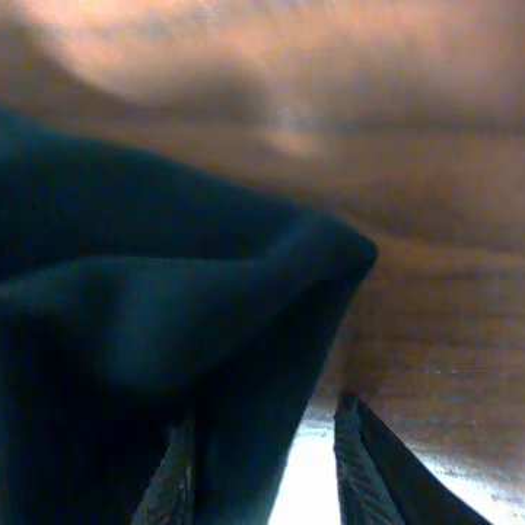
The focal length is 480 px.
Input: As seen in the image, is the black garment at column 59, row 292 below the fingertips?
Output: No.
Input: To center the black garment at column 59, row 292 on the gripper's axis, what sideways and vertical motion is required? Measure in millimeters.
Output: 45 mm left, 21 mm up.
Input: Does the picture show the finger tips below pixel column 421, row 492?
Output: No.
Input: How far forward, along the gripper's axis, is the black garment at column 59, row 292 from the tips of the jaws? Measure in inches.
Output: Roughly 0.8 in.
